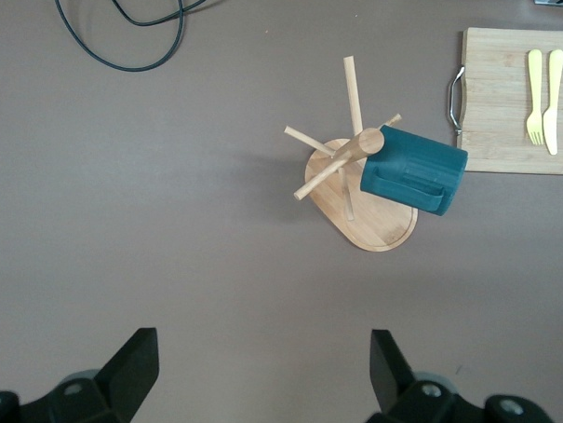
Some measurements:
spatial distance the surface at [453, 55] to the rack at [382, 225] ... 31.7 centimeters.
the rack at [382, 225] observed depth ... 62.0 centimeters.
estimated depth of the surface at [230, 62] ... 61.6 centimeters.
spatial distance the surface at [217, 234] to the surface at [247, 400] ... 30.4 centimeters.
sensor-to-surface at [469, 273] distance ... 63.2 centimeters.
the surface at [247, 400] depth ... 64.4 centimeters.
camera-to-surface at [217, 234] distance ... 62.9 centimeters.
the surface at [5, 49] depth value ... 61.4 centimeters.
